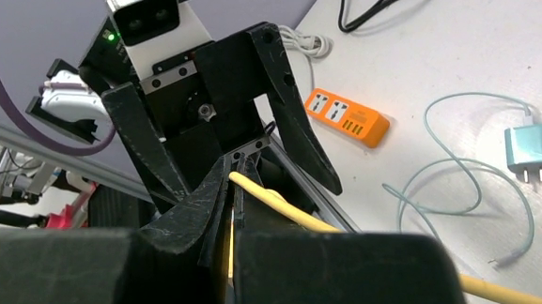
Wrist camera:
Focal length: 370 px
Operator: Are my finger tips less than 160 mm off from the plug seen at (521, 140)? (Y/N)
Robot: N
